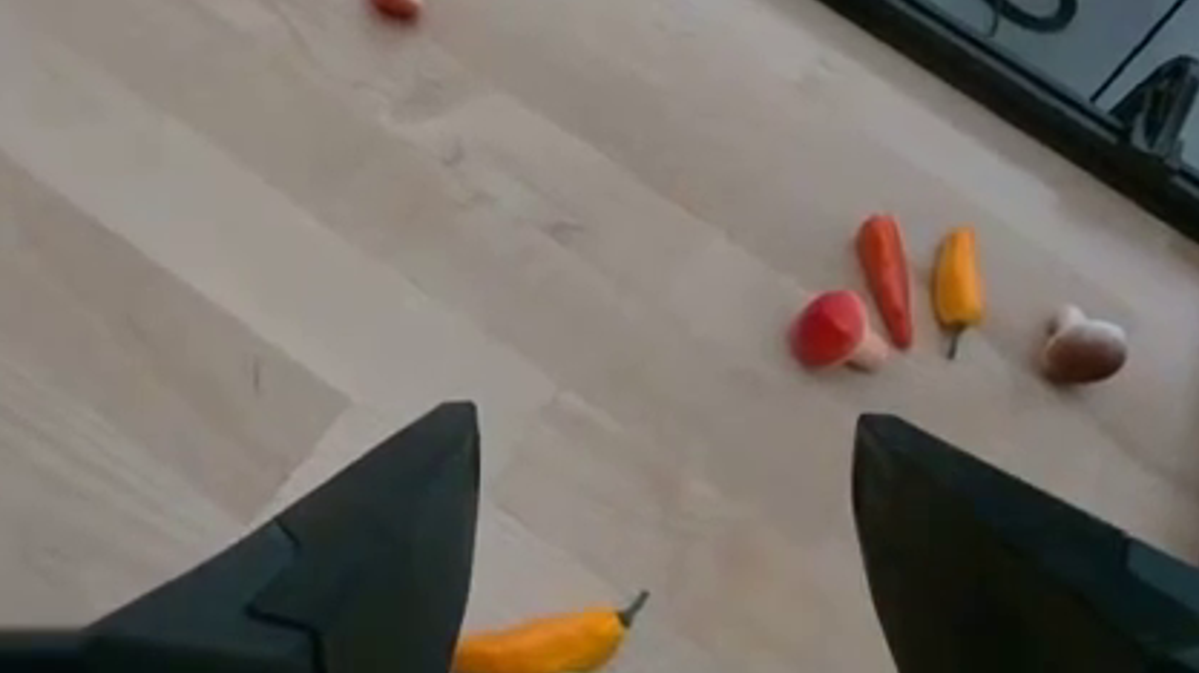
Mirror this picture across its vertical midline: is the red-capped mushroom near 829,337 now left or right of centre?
left
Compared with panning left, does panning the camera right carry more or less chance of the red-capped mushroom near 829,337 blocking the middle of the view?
more
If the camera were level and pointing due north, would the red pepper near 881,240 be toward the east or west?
east
